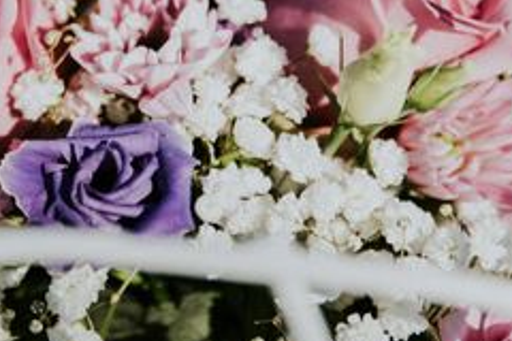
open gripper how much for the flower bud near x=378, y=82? About 1.3 centimetres
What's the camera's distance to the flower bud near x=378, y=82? About 37.9 centimetres
